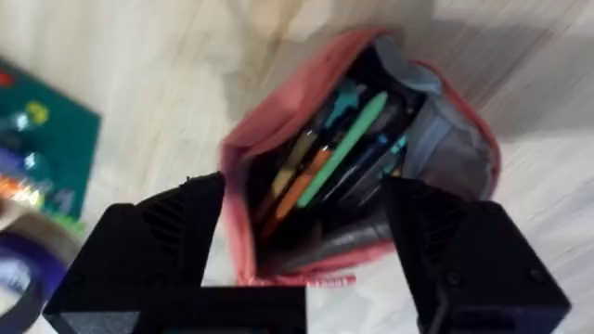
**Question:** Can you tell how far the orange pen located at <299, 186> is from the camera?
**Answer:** 0.248 m

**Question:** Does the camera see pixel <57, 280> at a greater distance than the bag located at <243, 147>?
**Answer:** yes

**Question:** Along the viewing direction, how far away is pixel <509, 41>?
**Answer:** 0.205 m

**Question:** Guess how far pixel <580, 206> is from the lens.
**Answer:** 0.248 m

